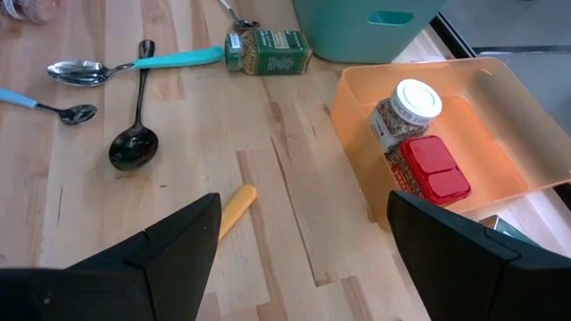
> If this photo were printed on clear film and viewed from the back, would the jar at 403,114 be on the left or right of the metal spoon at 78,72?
left
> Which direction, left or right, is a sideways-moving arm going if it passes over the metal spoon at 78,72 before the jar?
right
